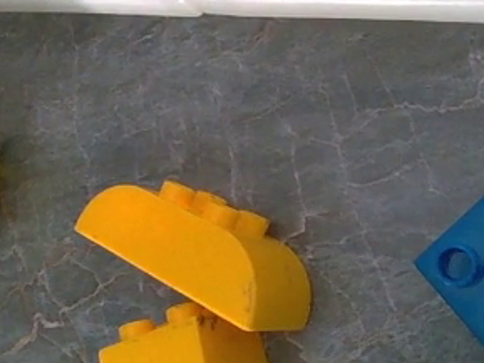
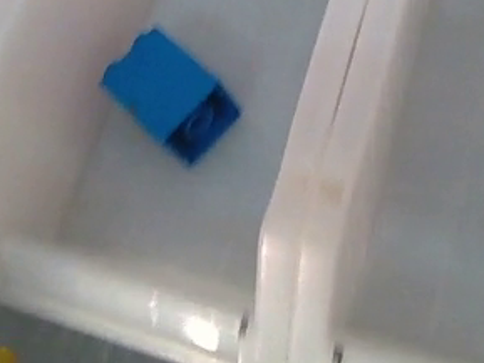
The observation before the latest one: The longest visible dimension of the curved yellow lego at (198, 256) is 6.4 cm.
